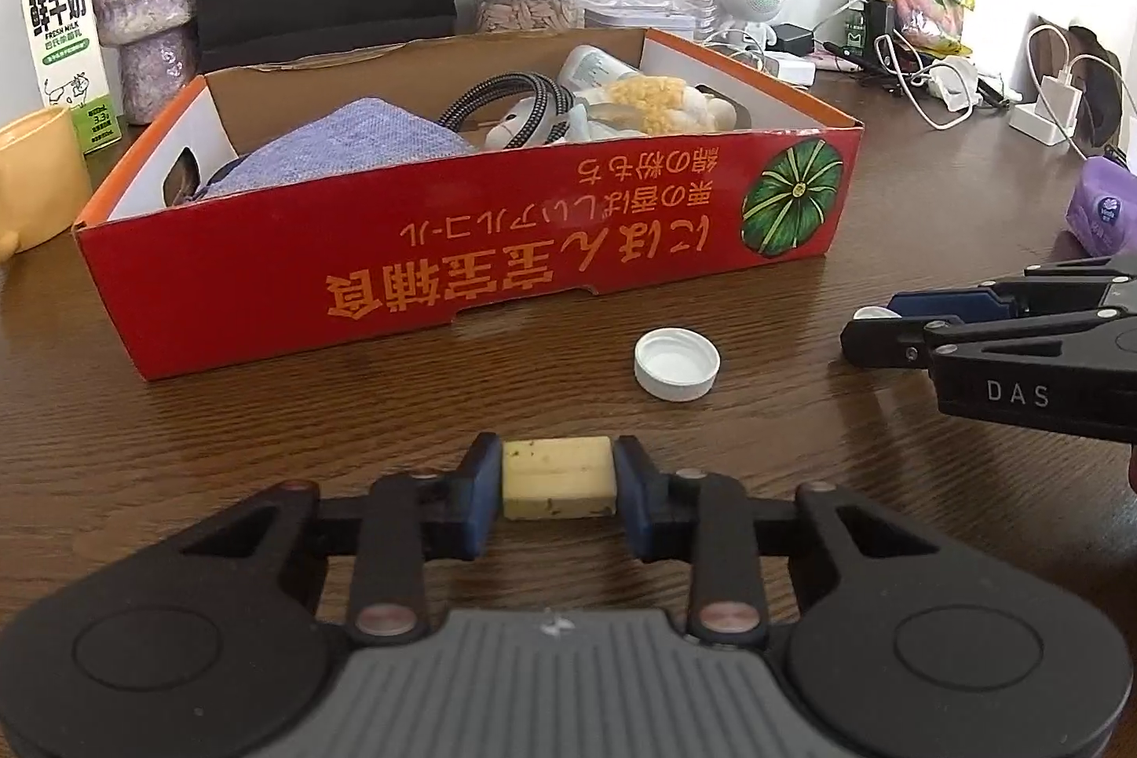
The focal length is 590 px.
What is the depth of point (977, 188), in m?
0.383
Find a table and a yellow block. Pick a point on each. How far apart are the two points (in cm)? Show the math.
Table: at (169, 446), depth ≈ 16.8 cm
Yellow block: at (557, 477), depth ≈ 14.7 cm
Gap in the image plane ≈ 13.7 cm
Depth gap = 16.8 − 14.7 = 2.1 cm
Distance = √(gap in the image plane² + depth gap²) = √(13.7² + 2.1²) = 13.9 cm
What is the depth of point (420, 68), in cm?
37.0
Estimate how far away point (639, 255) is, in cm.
23.6
